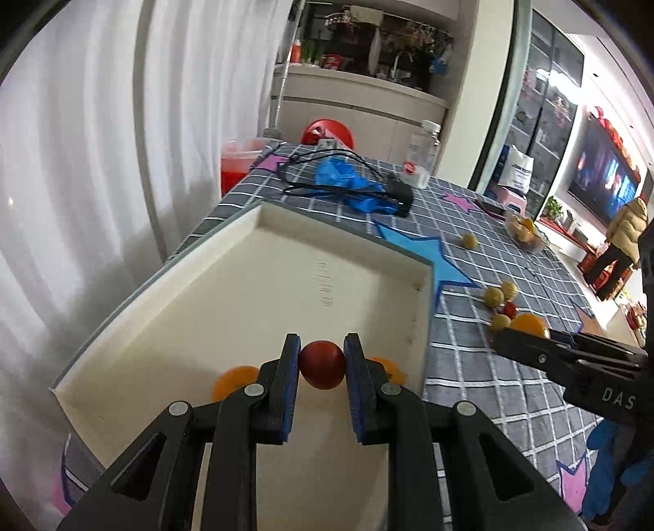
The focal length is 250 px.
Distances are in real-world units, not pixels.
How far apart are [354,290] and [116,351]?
216 millimetres

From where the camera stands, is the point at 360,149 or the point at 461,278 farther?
the point at 360,149

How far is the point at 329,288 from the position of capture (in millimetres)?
237

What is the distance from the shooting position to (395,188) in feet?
1.230

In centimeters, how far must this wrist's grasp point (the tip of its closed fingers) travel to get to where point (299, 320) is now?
7.6

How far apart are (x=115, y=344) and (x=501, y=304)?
0.394 metres

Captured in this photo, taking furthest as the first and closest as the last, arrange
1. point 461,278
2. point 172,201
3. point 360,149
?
1. point 360,149
2. point 172,201
3. point 461,278

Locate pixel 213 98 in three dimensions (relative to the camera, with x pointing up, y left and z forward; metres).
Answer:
(0.614, 0.363, 0.633)

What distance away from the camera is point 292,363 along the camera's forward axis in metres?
0.095

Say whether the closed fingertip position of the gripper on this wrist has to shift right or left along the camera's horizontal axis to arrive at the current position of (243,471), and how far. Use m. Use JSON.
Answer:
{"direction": "left", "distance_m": 0.018}

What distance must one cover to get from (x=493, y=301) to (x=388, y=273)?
5.49 inches

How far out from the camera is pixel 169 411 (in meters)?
0.062

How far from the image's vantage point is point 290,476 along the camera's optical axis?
0.115m

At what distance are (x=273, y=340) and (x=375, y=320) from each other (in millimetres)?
91

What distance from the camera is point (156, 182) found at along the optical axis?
0.528 m

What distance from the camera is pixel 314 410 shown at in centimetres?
15.1

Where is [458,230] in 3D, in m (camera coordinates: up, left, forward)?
(0.088, -0.248, 0.399)

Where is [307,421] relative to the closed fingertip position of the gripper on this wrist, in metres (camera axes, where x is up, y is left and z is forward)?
(-0.057, 0.008, 0.013)

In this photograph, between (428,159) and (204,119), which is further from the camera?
(204,119)

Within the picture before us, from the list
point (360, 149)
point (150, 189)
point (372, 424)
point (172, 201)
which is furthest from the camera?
point (360, 149)

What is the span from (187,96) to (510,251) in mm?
895

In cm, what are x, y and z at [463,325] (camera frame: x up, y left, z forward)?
(-4.9, -15.1, 23.3)

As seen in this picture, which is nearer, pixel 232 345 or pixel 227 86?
pixel 232 345

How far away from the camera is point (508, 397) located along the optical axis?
0.561 feet

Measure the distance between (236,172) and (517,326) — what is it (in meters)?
1.069

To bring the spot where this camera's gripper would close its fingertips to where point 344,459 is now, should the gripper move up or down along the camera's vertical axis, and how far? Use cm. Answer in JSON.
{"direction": "down", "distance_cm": 7.8}

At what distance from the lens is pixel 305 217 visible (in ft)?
0.897
